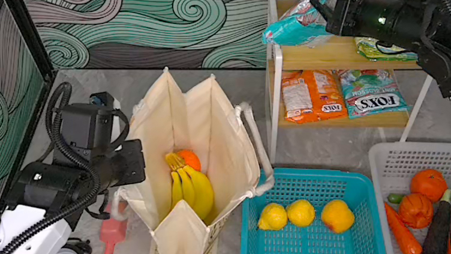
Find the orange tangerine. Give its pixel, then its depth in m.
(189, 157), 0.982 m
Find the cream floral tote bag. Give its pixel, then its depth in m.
(204, 152), 1.043 m
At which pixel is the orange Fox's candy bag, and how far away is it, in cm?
(307, 96), 93.3 cm
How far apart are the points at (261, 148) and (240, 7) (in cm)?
41.7
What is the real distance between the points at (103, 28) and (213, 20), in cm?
29.3
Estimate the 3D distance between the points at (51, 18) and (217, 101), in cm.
61.2
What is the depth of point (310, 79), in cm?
95.4
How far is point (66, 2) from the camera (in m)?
1.113
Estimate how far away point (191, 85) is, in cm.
80.0
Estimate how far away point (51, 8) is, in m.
1.129
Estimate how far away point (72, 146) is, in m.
0.551
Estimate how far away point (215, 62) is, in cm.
125.9
